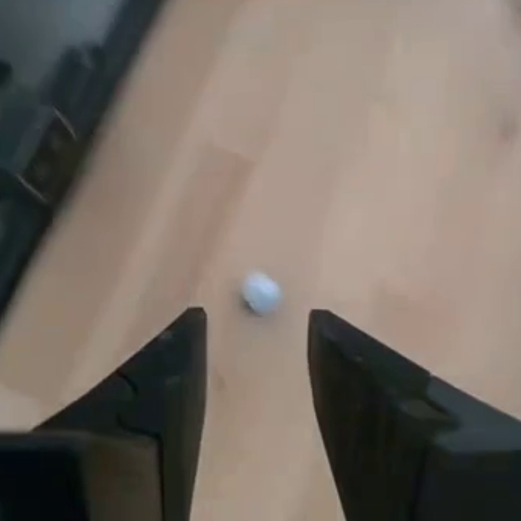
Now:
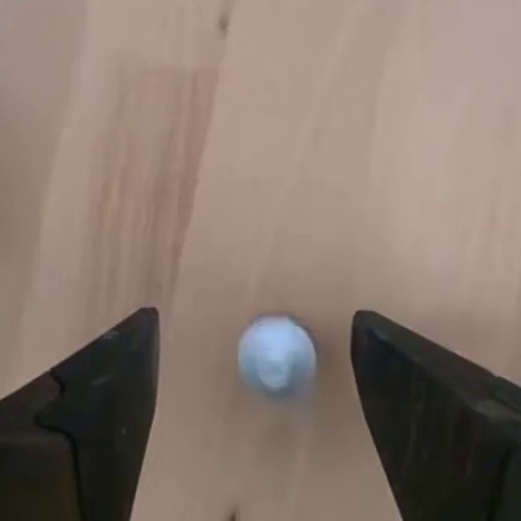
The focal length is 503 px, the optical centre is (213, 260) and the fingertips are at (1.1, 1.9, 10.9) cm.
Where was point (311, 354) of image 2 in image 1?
[279, 298]
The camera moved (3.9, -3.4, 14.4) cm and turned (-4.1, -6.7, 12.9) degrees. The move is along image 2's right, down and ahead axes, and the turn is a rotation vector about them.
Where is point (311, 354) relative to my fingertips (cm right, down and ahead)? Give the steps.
In image 1: (279, 298)
Lens distortion: small
With the camera's turn undone = (279, 298) rotated by (4.1, 6.7, -12.9) degrees = (342, 240)
Shift in y = 240 - 354 = -114 px
Pixels from centre = 240 - 260 = -20 px
Depth = (focal length * move down - pixels from centre * move ahead) / shift = (503 * (-3.4) - (-20) * 14.4) / (-114) = (-1710.2 - (-288)) / (-114) = -1422.2 / (-114) = 12.5 cm
Right of the camera = (x - centre x) * depth / focal length = (311 - 213) * 12.5 / 503 = 2.4 cm
Down from the camera = (y - centre y) * depth / focal length = (354 - 260) * 12.5 / 503 = 2.3 cm
From the fingertips = (right, down, depth) - fingertips = (2.4, 2.3, 12.5) - (1.1, 1.9, 10.9) = (1.3, 0.4, 1.6) cm
Between the fingers? maybe
